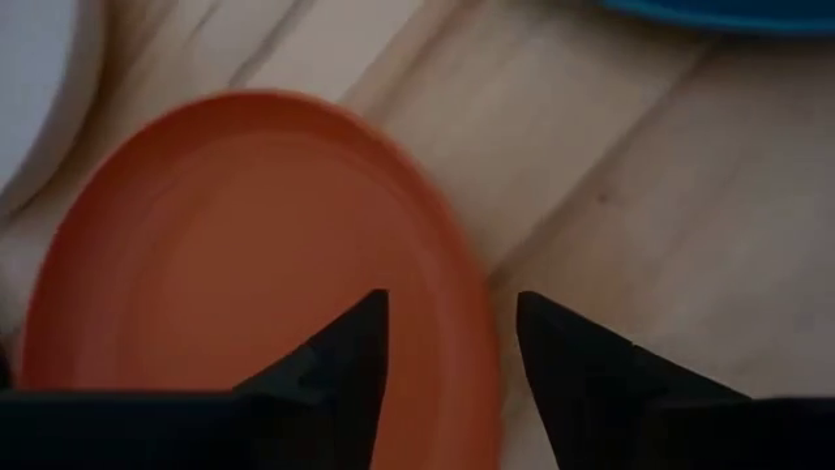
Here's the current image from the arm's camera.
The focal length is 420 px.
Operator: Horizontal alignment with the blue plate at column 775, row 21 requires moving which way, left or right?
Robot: Right for the blue plate.
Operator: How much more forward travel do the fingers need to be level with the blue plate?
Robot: The blue plate: 0.033 m.
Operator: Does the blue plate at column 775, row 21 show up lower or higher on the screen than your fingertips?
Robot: The blue plate at column 775, row 21 is higher in the picture.
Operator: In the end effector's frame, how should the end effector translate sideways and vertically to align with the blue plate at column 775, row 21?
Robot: Move the gripper 0.088 m right and 0.073 m up.
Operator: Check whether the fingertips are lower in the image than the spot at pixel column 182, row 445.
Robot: No.
